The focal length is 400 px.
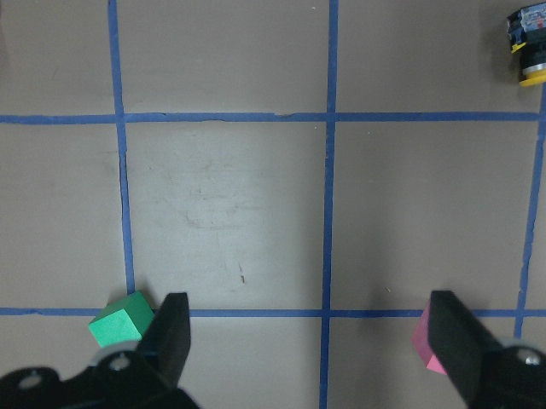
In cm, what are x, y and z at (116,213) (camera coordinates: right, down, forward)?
(-19.3, 1.2, 47.1)

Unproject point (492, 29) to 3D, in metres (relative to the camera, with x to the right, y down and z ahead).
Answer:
(0.231, -0.189, 0.431)

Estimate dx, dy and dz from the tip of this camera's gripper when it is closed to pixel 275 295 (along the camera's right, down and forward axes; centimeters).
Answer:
(-1.6, 7.4, 32.8)

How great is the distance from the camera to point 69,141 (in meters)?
0.457

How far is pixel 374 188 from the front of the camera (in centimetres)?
46.3

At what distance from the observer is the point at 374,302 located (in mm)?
488

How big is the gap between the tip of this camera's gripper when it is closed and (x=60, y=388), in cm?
9.1

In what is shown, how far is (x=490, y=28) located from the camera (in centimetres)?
43.1

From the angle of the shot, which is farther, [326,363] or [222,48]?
[326,363]

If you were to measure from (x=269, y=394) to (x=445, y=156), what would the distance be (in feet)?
1.204

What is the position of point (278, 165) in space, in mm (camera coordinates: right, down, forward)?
(-2, -43, 459)

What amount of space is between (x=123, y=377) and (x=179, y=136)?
388 millimetres

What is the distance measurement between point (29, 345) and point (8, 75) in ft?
1.081

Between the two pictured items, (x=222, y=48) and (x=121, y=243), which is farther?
(x=121, y=243)

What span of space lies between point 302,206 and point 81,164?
0.261 metres

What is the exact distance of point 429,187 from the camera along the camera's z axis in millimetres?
462

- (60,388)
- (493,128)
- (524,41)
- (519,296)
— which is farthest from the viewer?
(519,296)

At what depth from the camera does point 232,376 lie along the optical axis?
0.508m

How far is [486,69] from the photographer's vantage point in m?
0.438

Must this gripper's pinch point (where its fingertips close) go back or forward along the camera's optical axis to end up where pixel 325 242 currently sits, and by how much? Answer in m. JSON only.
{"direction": "forward", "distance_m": 0.316}

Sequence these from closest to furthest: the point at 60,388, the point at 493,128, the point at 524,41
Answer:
the point at 60,388, the point at 524,41, the point at 493,128

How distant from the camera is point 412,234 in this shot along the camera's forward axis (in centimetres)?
47.2

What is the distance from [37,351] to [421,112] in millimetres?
551

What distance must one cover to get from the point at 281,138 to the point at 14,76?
308 millimetres

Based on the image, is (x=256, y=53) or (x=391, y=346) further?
(x=391, y=346)

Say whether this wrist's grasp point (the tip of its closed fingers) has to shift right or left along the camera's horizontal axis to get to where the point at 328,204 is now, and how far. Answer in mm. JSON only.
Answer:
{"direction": "right", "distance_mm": 46}

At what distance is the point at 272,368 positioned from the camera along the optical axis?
506 mm
